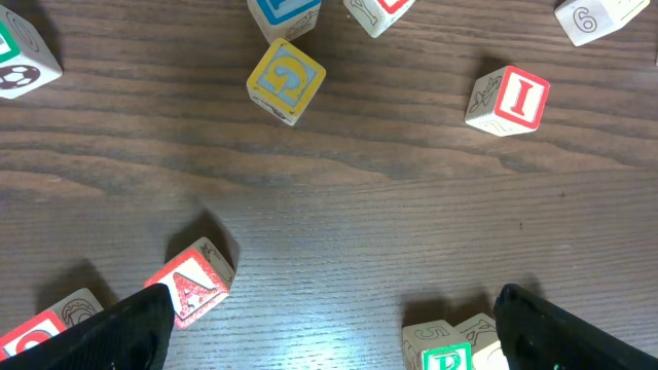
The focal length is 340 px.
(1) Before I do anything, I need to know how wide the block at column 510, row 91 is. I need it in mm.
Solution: 42 mm.
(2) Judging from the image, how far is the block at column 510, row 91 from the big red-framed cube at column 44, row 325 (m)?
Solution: 0.263 m.
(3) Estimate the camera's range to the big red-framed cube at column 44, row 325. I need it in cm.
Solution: 15.1 cm.
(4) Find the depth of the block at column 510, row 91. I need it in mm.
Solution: 188 mm.
